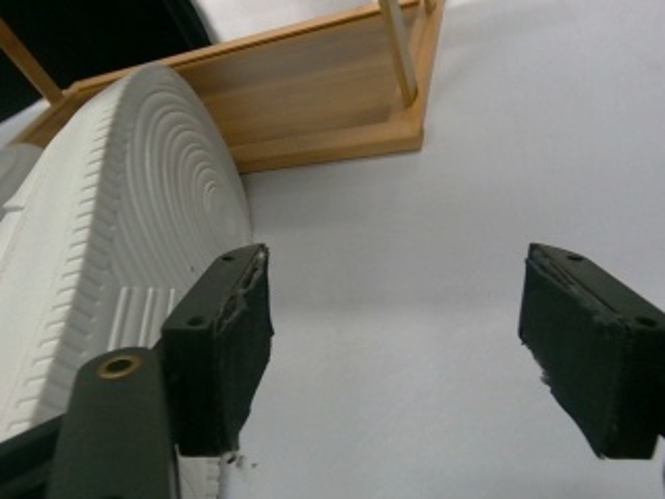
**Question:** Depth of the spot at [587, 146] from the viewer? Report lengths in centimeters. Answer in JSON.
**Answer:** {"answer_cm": 21.9}

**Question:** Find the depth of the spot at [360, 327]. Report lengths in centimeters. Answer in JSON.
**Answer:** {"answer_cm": 19.7}

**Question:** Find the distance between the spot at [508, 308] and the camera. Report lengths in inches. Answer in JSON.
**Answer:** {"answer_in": 7.0}

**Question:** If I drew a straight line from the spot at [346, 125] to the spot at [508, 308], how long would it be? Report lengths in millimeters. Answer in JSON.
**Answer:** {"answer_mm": 173}

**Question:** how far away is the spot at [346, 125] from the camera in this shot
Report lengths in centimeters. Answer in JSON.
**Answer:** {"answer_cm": 30.0}

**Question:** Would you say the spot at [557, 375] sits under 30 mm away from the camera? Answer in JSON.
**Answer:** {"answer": false}

